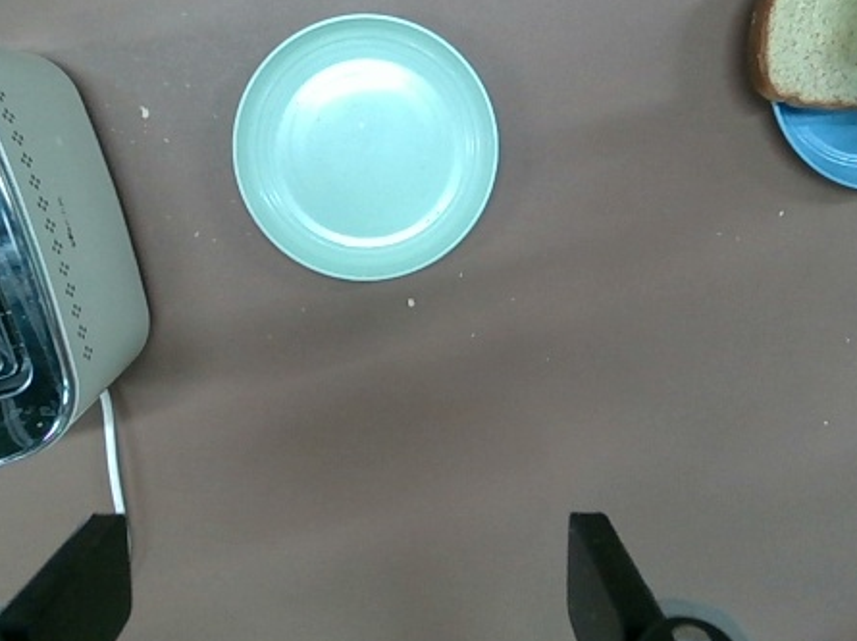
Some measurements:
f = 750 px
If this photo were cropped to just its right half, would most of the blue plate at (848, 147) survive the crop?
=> yes
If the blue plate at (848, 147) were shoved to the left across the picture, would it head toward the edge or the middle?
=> the middle
